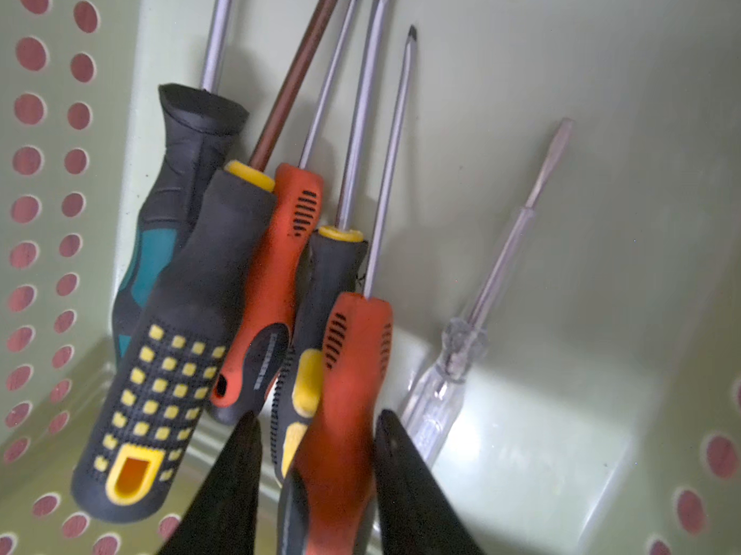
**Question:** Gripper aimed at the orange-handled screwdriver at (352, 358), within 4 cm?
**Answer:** yes

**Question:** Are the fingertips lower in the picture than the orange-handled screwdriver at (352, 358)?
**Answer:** yes

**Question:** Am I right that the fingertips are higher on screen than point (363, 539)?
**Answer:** yes

